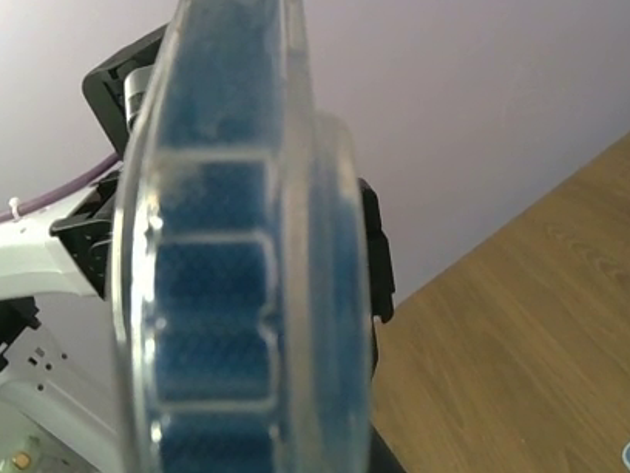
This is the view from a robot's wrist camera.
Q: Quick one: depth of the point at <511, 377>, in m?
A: 0.607 m
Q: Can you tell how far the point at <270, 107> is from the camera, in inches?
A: 2.4 in
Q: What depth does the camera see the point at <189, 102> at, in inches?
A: 2.4 in
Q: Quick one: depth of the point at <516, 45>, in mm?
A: 785 mm
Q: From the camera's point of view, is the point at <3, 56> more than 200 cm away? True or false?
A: false
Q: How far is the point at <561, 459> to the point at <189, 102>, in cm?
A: 53.2 cm
